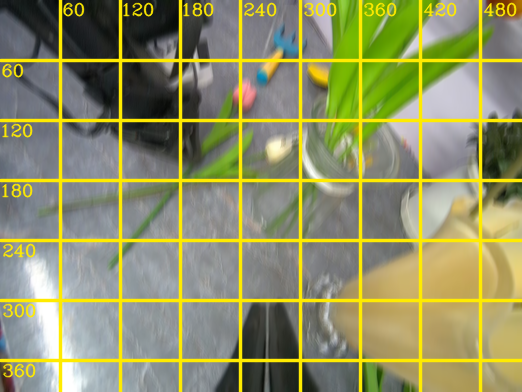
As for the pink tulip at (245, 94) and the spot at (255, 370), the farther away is the pink tulip at (245, 94).
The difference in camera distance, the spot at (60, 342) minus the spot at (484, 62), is -166 millimetres.
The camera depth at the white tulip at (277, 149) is 352 millimetres.
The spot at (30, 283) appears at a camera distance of 225 millimetres.
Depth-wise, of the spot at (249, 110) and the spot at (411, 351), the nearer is the spot at (411, 351).
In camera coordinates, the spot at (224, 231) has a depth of 306 millimetres.
